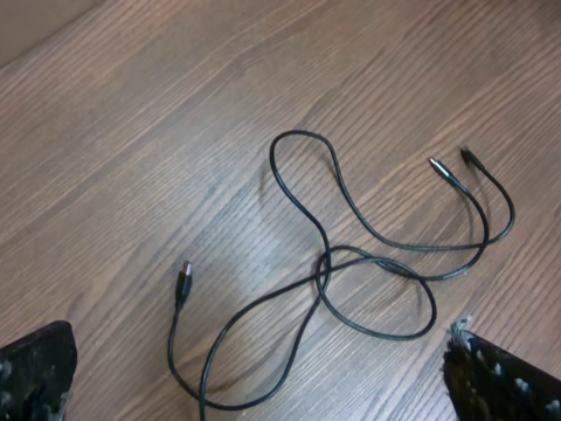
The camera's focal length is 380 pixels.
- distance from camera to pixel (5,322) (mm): 371
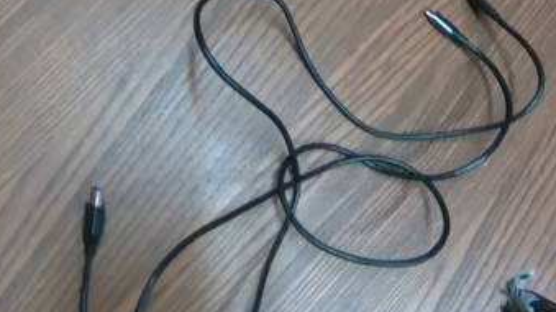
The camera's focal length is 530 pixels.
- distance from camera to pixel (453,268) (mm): 437
